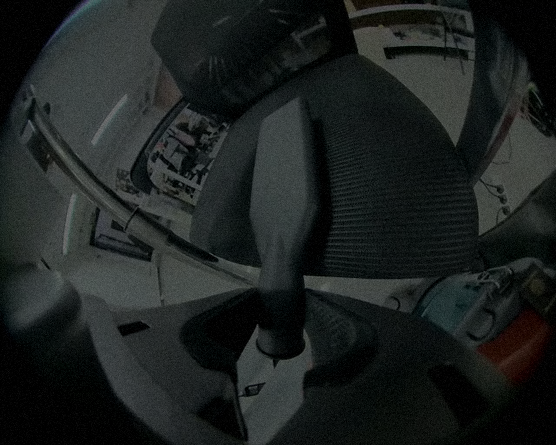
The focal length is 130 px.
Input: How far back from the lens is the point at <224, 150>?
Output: approximately 32.6 centimeters
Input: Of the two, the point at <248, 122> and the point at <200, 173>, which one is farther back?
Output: the point at <200, 173>
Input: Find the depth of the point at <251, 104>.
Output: approximately 33.5 centimeters
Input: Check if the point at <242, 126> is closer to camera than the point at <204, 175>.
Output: yep
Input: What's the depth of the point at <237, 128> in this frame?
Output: approximately 33.3 centimeters
